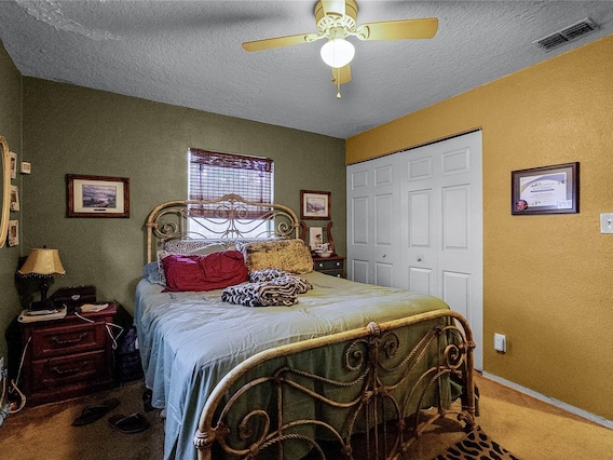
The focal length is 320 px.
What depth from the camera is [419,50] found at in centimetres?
226

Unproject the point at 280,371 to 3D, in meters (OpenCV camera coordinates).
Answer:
(-0.10, 0.57, 1.32)

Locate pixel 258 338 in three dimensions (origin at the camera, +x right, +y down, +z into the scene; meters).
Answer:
(-0.20, 0.47, 1.41)

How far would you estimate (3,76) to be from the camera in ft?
7.65

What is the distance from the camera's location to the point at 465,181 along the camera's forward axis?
2.96m

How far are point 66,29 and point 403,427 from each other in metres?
3.09

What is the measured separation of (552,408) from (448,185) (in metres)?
1.96

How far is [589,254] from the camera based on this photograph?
2.11 m

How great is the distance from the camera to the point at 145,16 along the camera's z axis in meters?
1.98

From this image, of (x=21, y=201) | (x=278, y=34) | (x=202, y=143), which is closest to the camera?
(x=278, y=34)

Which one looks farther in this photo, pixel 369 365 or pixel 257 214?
pixel 257 214

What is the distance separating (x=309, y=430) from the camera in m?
1.44

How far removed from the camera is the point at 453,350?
195 cm

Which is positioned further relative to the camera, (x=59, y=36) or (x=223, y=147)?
(x=223, y=147)

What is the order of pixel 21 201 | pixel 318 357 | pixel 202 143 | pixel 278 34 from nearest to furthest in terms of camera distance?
pixel 318 357 → pixel 278 34 → pixel 21 201 → pixel 202 143

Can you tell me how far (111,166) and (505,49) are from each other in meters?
3.40

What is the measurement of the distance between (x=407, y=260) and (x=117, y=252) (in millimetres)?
2918

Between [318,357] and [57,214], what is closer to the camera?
[318,357]

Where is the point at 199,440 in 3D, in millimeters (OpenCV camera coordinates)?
(-359, 707, 1113)

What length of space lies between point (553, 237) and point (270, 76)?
2.53 m

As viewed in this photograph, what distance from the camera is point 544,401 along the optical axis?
2.34 meters

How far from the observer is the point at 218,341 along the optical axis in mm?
1358

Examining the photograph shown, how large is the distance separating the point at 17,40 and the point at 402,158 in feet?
10.9
